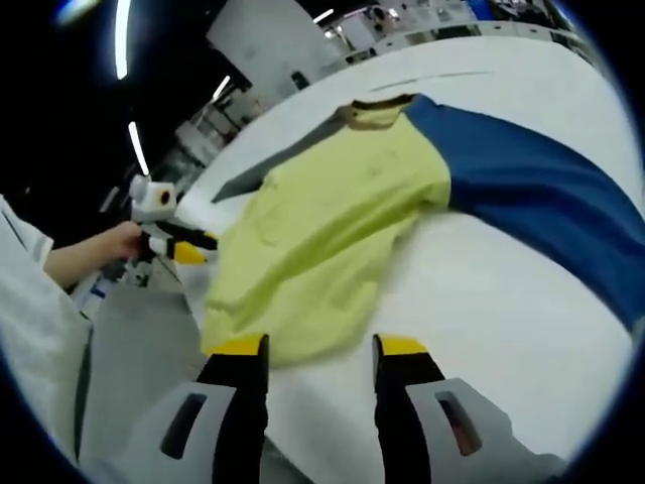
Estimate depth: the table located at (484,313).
88 mm
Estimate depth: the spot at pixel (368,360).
115 mm
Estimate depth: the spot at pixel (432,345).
98 mm
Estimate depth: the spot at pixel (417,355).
78 mm
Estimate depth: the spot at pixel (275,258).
202 mm
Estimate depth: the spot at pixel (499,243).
101 mm
